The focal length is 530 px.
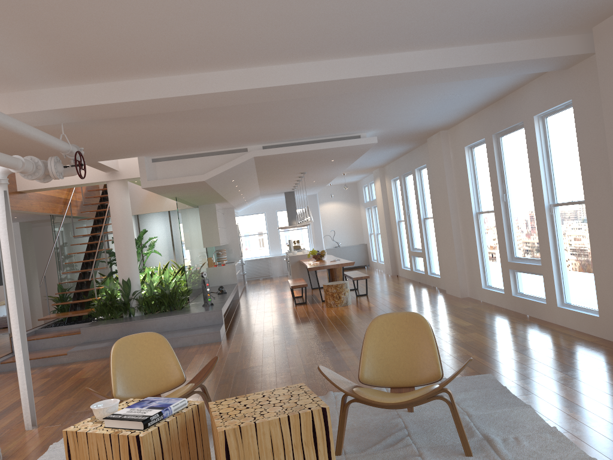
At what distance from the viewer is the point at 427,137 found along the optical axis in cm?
906

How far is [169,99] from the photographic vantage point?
444 centimetres

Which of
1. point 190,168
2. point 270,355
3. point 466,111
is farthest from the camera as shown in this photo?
point 190,168

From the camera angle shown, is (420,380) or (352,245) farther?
(352,245)

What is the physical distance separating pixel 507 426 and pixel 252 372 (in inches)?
112

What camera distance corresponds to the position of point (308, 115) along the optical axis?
6.16m

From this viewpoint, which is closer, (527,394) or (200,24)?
(200,24)

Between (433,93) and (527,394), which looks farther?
(433,93)

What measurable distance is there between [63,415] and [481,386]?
368 centimetres

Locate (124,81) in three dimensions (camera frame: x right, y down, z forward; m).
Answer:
(-1.50, -1.22, 4.36)

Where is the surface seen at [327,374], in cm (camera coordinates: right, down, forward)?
(13, 89, 329)

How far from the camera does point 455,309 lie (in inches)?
300

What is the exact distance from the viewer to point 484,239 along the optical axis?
25.7ft

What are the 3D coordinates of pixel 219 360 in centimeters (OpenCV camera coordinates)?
(-102, 154, 626)

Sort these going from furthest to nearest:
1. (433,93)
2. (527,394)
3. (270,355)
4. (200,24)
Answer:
(270,355) > (433,93) > (527,394) > (200,24)

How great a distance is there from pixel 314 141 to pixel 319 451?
18.8 feet

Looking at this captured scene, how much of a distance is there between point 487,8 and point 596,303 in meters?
3.19

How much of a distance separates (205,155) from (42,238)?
7177 mm

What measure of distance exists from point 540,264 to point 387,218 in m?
7.11

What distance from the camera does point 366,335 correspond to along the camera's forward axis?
3.71 m

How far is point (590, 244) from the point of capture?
16.8 ft

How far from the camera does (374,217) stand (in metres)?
15.3

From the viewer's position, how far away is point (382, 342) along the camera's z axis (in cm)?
367
